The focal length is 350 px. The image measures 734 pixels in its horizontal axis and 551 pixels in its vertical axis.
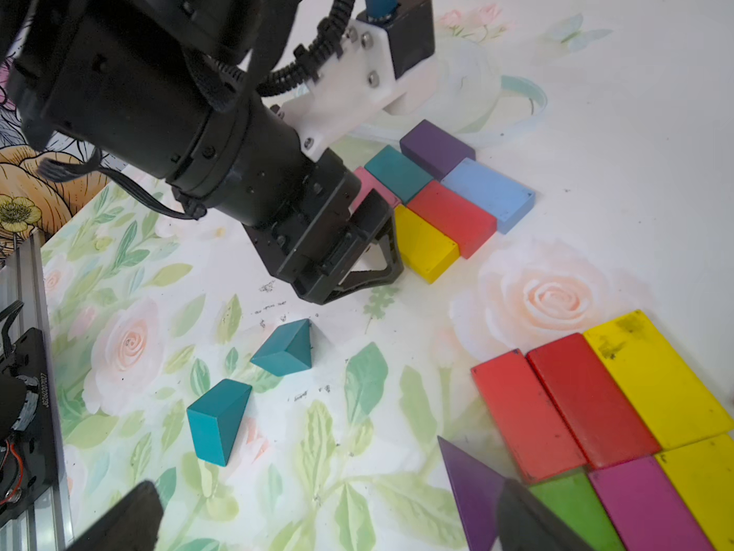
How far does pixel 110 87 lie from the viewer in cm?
12.2

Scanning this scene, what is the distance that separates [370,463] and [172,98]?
0.688 ft

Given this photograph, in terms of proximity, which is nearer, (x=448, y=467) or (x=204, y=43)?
(x=204, y=43)

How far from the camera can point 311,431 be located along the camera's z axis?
0.777 ft

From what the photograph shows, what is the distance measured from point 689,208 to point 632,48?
14.5 cm

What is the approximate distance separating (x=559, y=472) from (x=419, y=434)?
0.237 feet

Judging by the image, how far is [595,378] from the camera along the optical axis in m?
0.194

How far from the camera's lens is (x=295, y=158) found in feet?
0.623

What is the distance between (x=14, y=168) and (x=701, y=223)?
72.7cm

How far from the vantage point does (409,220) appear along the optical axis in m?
0.276

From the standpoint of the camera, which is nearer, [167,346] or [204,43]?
[204,43]

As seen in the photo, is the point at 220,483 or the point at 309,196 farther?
the point at 220,483

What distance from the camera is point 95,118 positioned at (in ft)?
0.406

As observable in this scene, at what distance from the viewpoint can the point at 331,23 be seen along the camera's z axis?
0.169 metres

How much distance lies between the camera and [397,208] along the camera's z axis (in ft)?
0.935

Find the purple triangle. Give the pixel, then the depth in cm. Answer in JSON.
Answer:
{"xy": [472, 499], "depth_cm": 17.1}

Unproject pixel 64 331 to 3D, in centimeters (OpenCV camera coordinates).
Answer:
(-35.5, 6.1, 37.0)

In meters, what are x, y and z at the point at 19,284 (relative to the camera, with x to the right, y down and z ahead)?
(-0.494, 0.011, 0.443)
